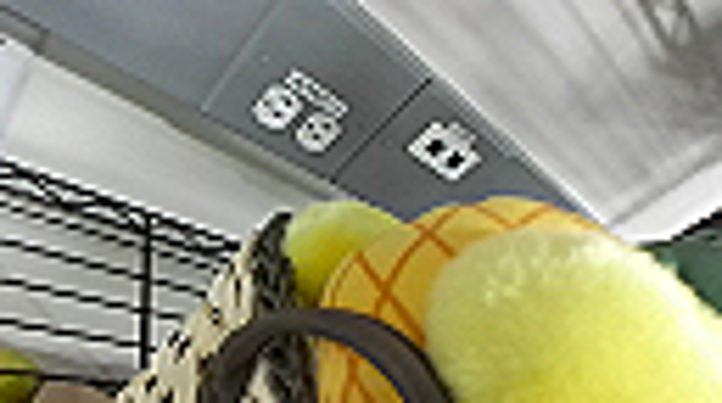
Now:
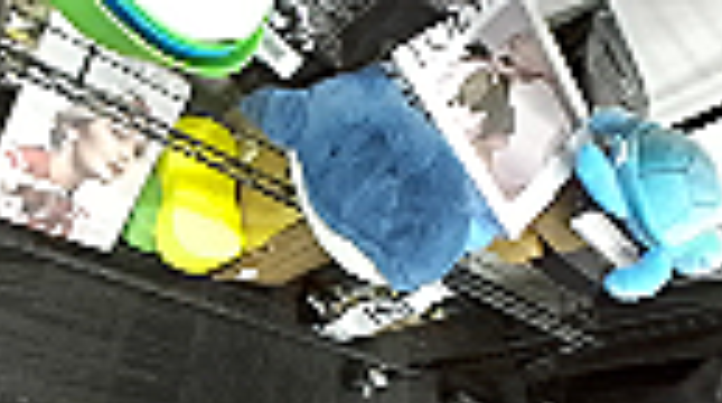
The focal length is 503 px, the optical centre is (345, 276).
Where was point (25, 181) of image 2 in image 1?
out of view
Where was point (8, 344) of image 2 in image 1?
out of view
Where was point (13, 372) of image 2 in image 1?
out of view
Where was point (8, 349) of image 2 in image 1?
out of view
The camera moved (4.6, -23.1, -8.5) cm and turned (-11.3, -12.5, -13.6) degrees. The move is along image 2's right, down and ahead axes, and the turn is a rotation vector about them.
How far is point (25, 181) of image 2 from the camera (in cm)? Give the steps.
Match in image 1: out of view, so can't triangulate
Depth ≈ 65.8 cm
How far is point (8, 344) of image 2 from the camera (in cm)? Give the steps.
Match in image 1: out of view, so can't triangulate
Depth ≈ 79.2 cm
